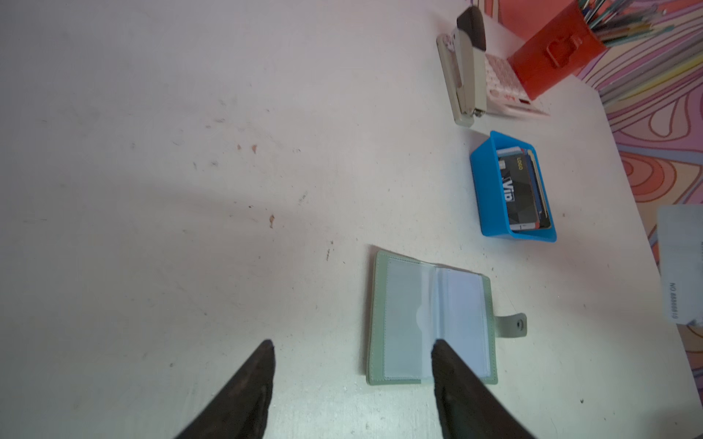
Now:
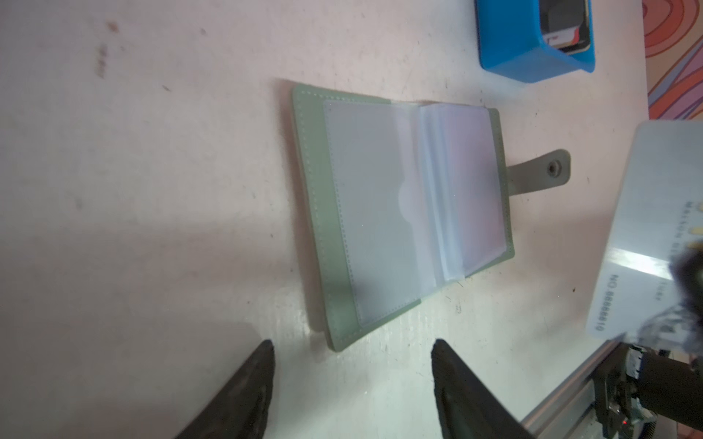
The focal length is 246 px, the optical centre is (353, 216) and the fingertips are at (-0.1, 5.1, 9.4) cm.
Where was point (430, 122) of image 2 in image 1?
[441, 277]
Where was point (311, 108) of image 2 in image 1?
[382, 261]
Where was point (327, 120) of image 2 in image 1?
[388, 267]
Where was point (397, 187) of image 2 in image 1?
[416, 308]
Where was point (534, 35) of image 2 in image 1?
[507, 229]
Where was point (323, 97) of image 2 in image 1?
[388, 256]
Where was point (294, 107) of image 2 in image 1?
[376, 259]
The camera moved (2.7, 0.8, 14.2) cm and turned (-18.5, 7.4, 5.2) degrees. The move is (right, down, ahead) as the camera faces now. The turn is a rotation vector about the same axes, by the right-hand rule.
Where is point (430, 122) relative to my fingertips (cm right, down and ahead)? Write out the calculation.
Match in image 1: (441, 277)
Lens distortion: small, but non-square pixels can throw off triangulation
Depth ~ 14.2 cm
Right of the camera ~ 4.4 cm
Down from the camera ~ -5.1 cm
Offset = (right, down, depth) - fingertips = (4.4, -5.1, 14.2) - (-0.1, 5.1, 9.4) = (4.5, -10.2, 4.8) cm
Between the fingers? no
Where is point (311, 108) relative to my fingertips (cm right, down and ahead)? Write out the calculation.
Match in image 1: (382, 261)
Lens distortion: small, but non-square pixels can throw off triangulation
Depth ~ 10.2 cm
Right of the camera ~ -1.8 cm
Down from the camera ~ -4.2 cm
Offset = (right, down, depth) - fingertips = (-1.8, -4.2, 10.2) - (-0.1, 5.1, 9.4) = (-1.7, -9.3, 0.8) cm
Between the fingers? no
